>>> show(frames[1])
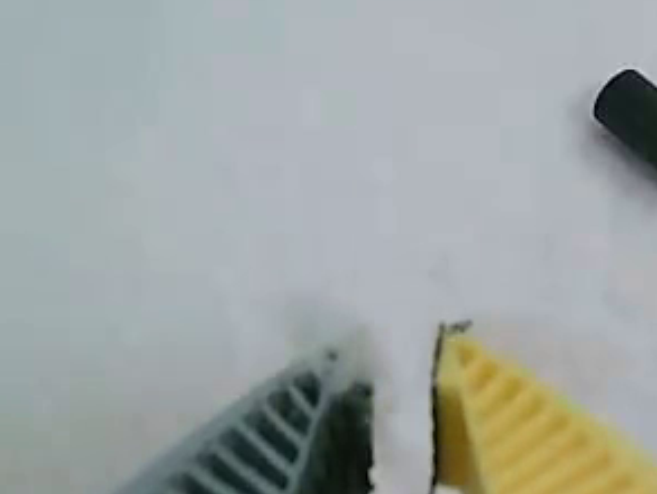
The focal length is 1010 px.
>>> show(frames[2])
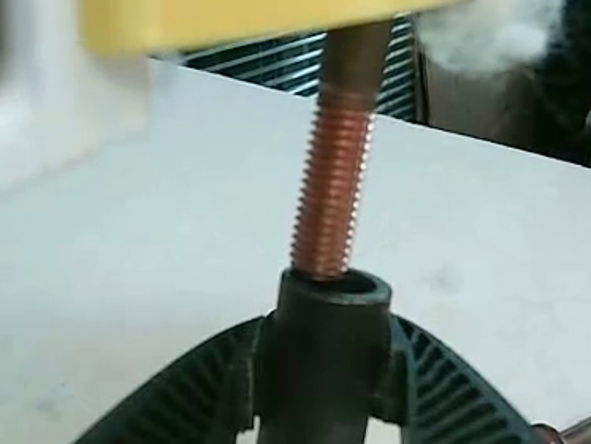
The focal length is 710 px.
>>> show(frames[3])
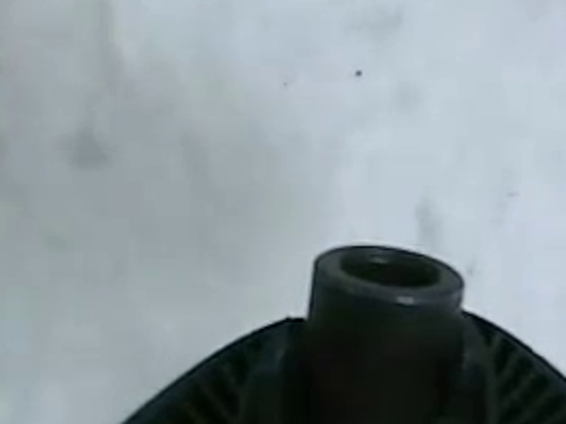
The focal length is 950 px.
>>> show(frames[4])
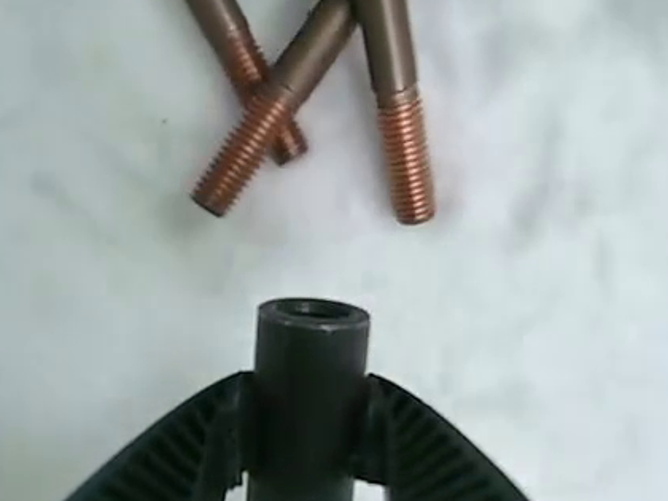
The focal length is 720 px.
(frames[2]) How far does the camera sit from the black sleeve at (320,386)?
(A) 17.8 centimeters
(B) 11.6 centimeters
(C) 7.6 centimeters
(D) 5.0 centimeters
B

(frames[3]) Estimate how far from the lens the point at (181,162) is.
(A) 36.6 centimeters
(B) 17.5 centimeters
B

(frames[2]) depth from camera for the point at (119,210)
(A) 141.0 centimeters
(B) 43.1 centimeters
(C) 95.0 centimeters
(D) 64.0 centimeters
B

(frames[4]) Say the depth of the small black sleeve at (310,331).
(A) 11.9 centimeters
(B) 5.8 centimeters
A

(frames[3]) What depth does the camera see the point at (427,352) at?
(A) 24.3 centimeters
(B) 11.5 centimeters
B

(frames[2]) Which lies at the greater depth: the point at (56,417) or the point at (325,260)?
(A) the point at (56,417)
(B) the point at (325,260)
A

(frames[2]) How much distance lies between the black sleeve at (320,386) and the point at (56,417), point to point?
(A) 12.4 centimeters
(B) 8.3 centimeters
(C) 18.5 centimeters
C

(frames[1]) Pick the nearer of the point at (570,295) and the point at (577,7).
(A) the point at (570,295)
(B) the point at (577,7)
A

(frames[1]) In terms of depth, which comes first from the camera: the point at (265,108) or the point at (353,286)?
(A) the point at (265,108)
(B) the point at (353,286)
B

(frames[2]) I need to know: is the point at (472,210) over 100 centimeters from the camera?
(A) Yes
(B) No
B

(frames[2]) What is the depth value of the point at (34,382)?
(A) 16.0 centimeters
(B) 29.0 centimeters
B

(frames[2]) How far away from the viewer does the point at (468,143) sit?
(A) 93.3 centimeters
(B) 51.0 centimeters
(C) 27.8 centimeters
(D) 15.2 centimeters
B

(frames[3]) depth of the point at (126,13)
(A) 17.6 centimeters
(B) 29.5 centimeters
A

